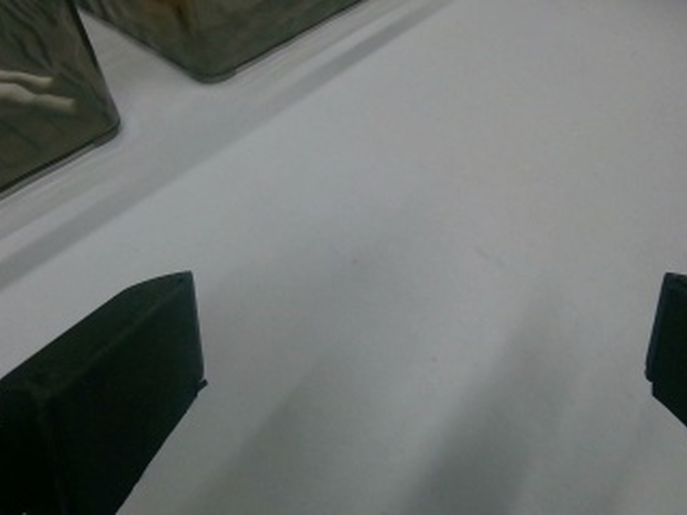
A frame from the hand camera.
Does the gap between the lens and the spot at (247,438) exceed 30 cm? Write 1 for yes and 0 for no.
0

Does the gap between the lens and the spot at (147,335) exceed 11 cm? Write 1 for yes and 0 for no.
0

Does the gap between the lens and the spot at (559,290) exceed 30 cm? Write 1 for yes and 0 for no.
0

